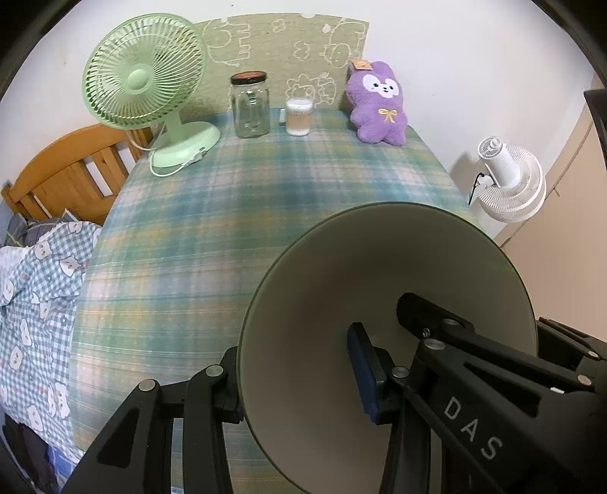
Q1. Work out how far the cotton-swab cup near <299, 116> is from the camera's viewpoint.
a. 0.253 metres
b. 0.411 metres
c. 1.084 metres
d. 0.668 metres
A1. b.

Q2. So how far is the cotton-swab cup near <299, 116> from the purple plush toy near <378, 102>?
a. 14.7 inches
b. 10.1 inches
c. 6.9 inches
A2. c.

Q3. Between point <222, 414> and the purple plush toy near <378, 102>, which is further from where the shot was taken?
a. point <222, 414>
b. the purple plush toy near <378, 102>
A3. b.

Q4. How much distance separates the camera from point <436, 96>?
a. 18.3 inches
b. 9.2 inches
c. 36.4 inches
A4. a.

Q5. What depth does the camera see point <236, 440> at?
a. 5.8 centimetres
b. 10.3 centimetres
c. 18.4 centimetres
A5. c.

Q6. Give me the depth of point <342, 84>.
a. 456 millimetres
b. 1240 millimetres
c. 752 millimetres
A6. a.

